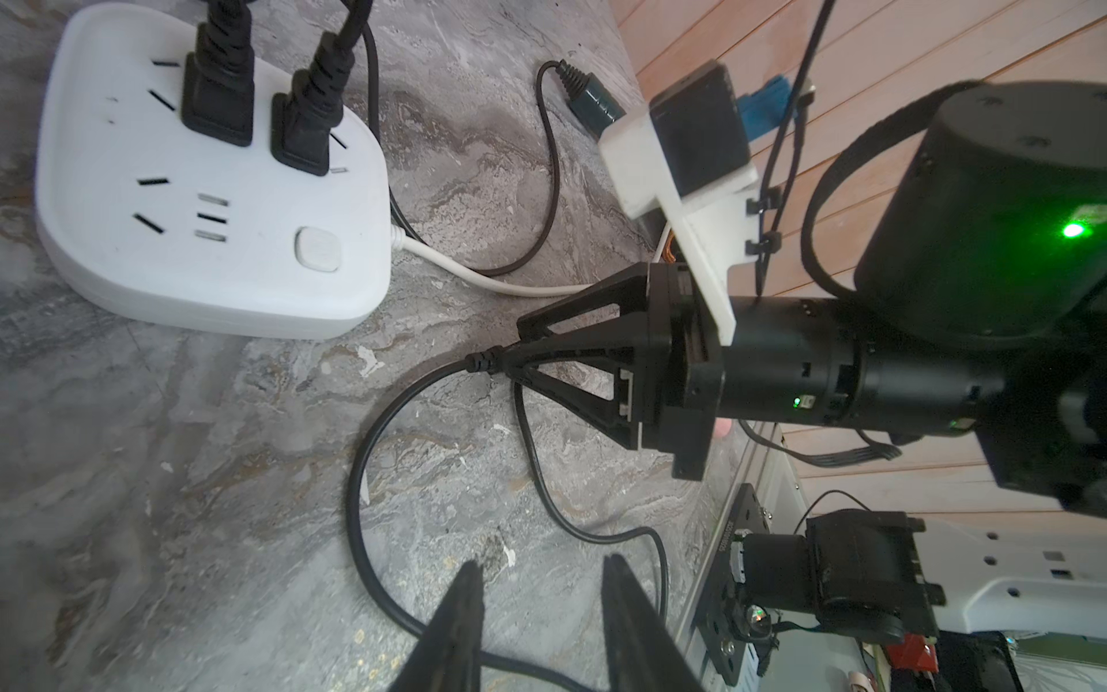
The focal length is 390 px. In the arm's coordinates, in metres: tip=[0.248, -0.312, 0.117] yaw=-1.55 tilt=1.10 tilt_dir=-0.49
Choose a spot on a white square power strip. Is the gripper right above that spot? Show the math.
White square power strip: pixel (198, 236)
Spot straight below the gripper: (374, 560)
Gap right in the image ≈ -0.085 m
Gap up in the image ≈ 0.089 m
Image right, in the arm's axes = (cos(yaw), sin(yaw)) = (cos(-1.55), sin(-1.55)) = (0.021, -1.000)
Image up, in the arm's axes = (-sin(yaw), cos(yaw)) = (1.000, 0.021)
Move = gap right × image right + gap up × image up = -0.085 × (0.021, -1.000) + 0.089 × (1.000, 0.021) = (0.087, 0.087) m
New position = tip + move = (0.248, -0.312) + (0.087, 0.087) = (0.335, -0.225) m
Distance to move = √(0.087² + 0.087²) = 0.123 m
Lined up (within 0.02 m)? 0.123 ≥ 0.02, so no
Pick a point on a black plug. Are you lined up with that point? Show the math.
Black plug: pixel (217, 102)
Spot straight below the gripper: (374, 560)
Gap right in the image ≈ -0.093 m
Gap up in the image ≈ 0.128 m
Image right, in the arm's axes = (cos(yaw), sin(yaw)) = (cos(-1.55), sin(-1.55)) = (0.021, -1.000)
Image up, in the arm's axes = (-sin(yaw), cos(yaw)) = (1.000, 0.021)
Move = gap right × image right + gap up × image up = -0.093 × (0.021, -1.000) + 0.128 × (1.000, 0.021) = (0.126, 0.096) m
New position = tip + move = (0.248, -0.312) + (0.126, 0.096) = (0.374, -0.216) m
Distance to move = √(0.126² + 0.096²) = 0.158 m
Lined up (within 0.02 m)? 0.158 ≥ 0.02, so no
